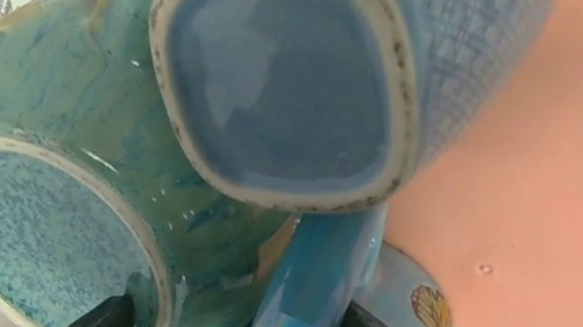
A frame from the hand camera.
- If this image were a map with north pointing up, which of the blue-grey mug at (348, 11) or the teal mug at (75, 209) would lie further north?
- the blue-grey mug
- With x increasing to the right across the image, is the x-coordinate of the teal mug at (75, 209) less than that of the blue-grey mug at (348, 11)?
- yes
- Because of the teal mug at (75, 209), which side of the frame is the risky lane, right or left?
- left
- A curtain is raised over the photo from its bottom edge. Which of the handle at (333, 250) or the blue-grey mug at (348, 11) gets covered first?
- the handle
